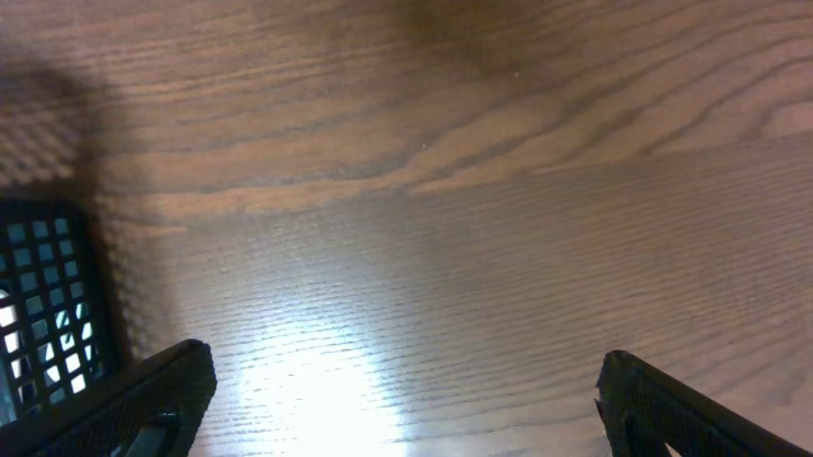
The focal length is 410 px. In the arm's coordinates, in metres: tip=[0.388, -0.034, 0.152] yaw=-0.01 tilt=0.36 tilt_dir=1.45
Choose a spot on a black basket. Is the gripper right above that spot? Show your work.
Black basket: pixel (57, 347)
Spot straight below the gripper: (393, 264)
Error right in the image ~ -0.178 m
Error up in the image ~ -0.038 m
Image right, in the arm's axes = (cos(yaw), sin(yaw)) = (cos(-0.01), sin(-0.01)) = (1.000, -0.010)
Image up, in the arm's axes = (-sin(yaw), cos(yaw)) = (0.010, 1.000)
Move = error right * image right + error up * image up = -0.178 * (1.000, -0.010) + (-0.038) * (0.010, 1.000) = (-0.178, -0.036) m
New position = tip + move = (0.388, -0.034) + (-0.178, -0.036) = (0.210, -0.070) m
Length of the move = sqrt((-0.178)**2 + (-0.036)**2) = 0.182 m
Lined up (within 0.02 m)? 0.182 >= 0.02, so no
